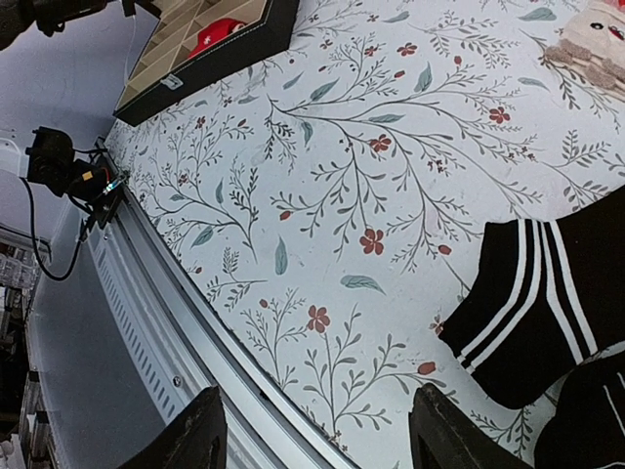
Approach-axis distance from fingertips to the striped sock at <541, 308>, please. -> 4.9 cm
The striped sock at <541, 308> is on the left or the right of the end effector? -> Right
